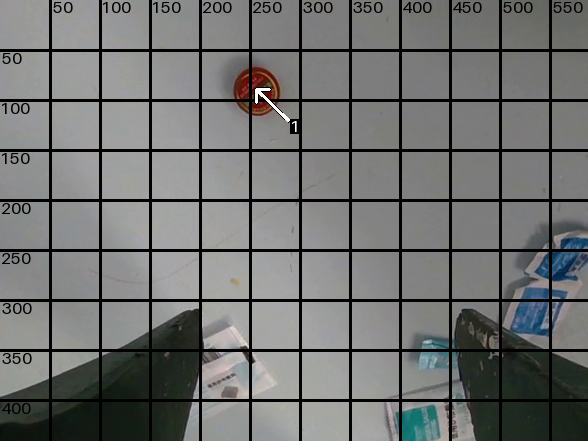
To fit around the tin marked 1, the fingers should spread 26 millimeters.
